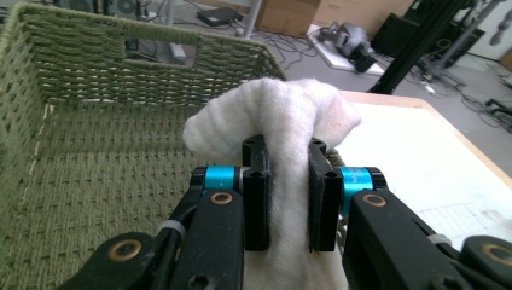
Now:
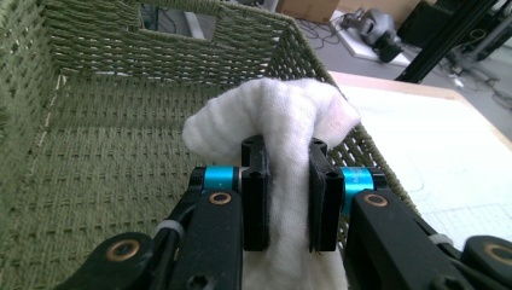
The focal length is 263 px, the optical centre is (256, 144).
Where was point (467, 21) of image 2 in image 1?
[431, 34]
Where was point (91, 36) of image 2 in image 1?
[77, 68]
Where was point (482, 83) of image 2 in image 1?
[451, 89]
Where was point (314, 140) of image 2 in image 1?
on the gripper
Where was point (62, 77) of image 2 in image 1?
[49, 107]
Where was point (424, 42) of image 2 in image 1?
[396, 52]
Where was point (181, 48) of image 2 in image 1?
[164, 75]
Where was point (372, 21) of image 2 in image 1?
[346, 34]
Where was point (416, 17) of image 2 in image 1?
[386, 29]
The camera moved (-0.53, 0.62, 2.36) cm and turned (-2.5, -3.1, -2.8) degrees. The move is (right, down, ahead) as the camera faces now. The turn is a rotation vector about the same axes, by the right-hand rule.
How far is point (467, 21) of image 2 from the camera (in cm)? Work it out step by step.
In image 1: (431, 34)
Lens distortion: small
Corrected for the turn = (431, 34) rotated by (2.5, 3.1, 2.8) degrees = (462, 25)
Parallax in x = 462 − 467 = -5 px, too small to triangulate
Estimated depth ≈ 118.0 cm
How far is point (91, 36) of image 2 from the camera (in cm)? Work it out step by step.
In image 1: (77, 68)
Lens distortion: small
Corrected for the turn = (77, 68) rotated by (2.5, 3.1, 2.8) degrees = (99, 50)
Parallax in y = 50 − 36 = 14 px
Pixels from centre = 50 − 144 = -94 px
Depth = (focal length × move down − pixels from centre × move ahead) ÷ parallax = (263 × 0.62 − (-94) × 2.36) ÷ 14 = (163.06 − (-221.84)) ÷ 14 = 384.9 ÷ 14 = 27.5 cm
